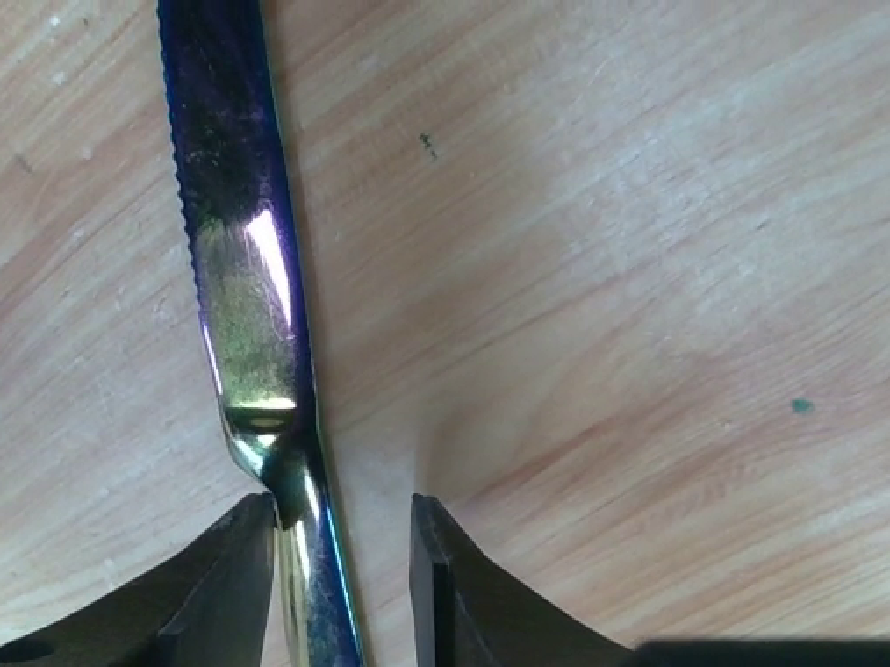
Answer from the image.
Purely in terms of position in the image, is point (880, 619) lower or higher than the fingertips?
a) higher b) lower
b

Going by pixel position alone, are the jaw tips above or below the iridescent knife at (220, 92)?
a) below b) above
a

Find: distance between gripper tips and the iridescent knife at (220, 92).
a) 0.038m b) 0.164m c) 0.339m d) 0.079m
d

